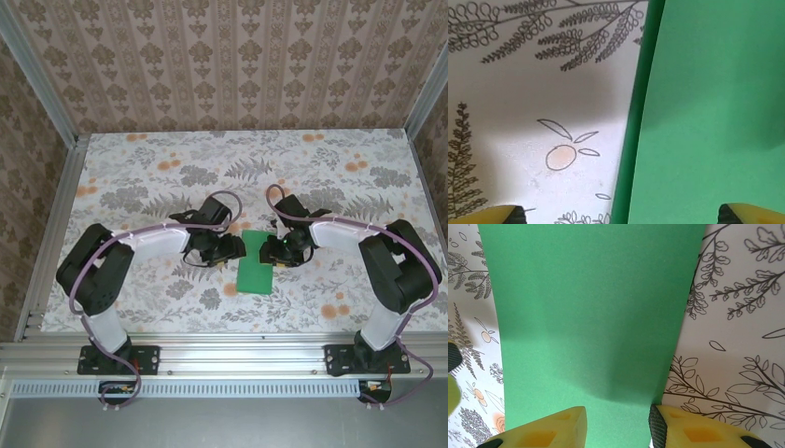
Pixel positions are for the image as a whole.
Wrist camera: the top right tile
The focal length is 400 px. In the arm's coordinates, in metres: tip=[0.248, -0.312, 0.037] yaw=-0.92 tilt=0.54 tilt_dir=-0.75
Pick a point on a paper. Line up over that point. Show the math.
Paper: at (753, 35)
Where the gripper would land: (582, 174)
Offset right in the image ≈ 0.060 m
Offset up in the image ≈ 0.032 m
Image right, in the arm's axes = (cos(yaw), sin(yaw)) = (cos(-0.92), sin(-0.92)) = (0.606, -0.796)
Image up, in the arm's axes = (-sin(yaw), cos(yaw)) = (0.796, 0.606)
Move = offset right * image right + offset up * image up = 0.060 * (0.606, -0.796) + 0.032 * (0.796, 0.606) = (0.062, -0.028) m
Target = tip + move = (0.248, -0.312) + (0.062, -0.028) = (0.310, -0.340) m
Distance to move = sqrt(0.062^2 + (-0.028)^2) = 0.068 m
Already lined up (within 0.02 m)? 0.068 >= 0.02, so no
